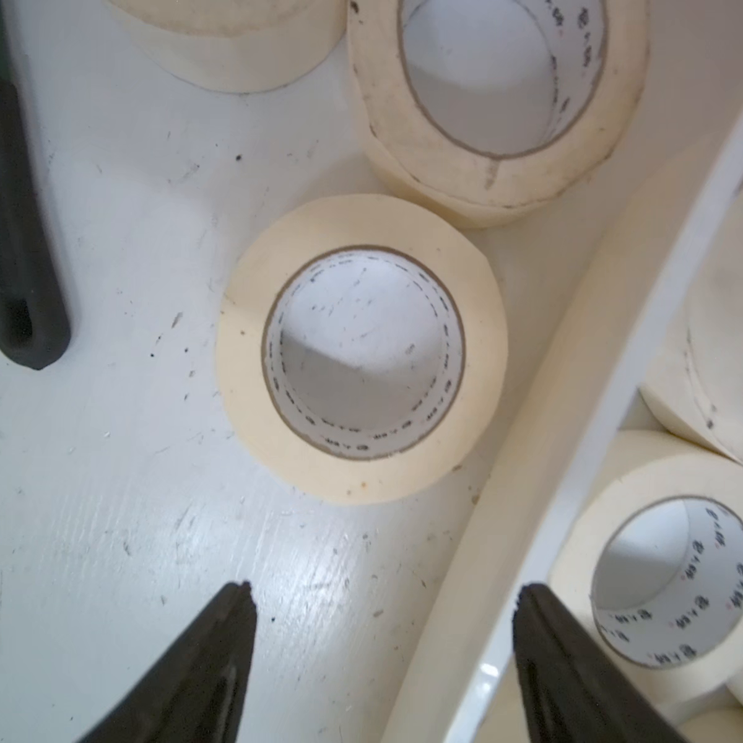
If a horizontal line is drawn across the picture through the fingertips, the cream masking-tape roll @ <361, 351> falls above it.
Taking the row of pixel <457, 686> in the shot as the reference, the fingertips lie above it.
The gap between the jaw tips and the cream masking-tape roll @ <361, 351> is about 12 centimeters.
